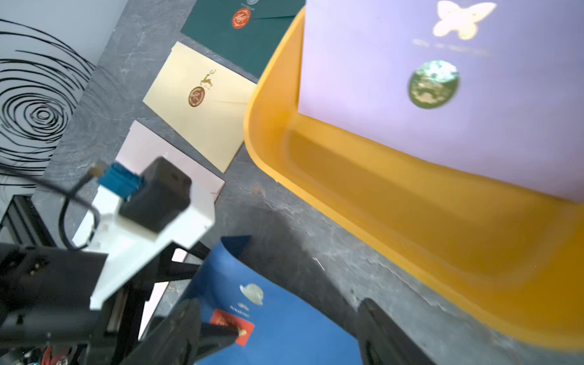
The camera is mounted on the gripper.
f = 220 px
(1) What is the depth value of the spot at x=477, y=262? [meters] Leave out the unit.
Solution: 0.169
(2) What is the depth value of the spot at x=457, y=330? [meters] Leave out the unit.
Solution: 0.166
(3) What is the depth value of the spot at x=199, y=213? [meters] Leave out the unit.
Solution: 0.128
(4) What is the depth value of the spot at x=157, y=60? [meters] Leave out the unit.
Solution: 0.361
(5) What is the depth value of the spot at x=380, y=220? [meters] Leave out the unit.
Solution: 0.196
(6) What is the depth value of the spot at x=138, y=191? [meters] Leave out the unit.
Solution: 0.115
